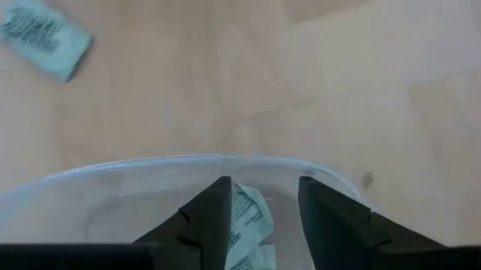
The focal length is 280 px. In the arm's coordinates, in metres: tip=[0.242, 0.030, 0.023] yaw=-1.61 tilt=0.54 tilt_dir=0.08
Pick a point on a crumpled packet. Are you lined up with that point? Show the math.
Crumpled packet: pixel (249, 229)
Going straight down, the gripper lands at: (262, 187)
Offset right in the image ≈ -0.006 m
Offset up in the image ≈ -0.018 m
Image right, in the arm's axes = (cos(yaw), sin(yaw)) = (cos(-1.61), sin(-1.61)) = (-0.039, -0.999)
Image up, in the arm's axes = (-sin(yaw), cos(yaw)) = (0.999, -0.039)
Move = offset right × image right + offset up × image up = -0.006 × (-0.039, -0.999) + (-0.018) × (0.999, -0.039) = (-0.018, 0.007) m
New position = tip + move = (0.242, 0.030) + (-0.018, 0.007) = (0.224, 0.037) m
Length of the move = √((-0.018)² + 0.007²) = 0.019 m
Lined up (within 0.02 m)? 0.019 < 0.02, so yes
